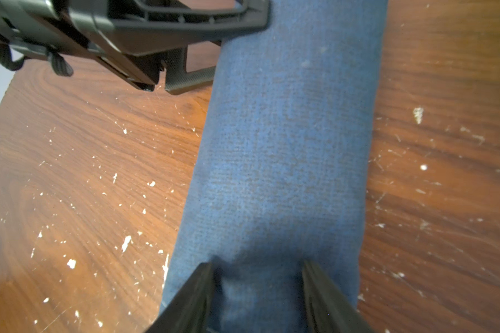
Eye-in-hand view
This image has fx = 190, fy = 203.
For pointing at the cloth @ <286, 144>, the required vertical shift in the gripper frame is up.
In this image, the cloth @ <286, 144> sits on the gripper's right.
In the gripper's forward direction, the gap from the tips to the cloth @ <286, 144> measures 3cm.
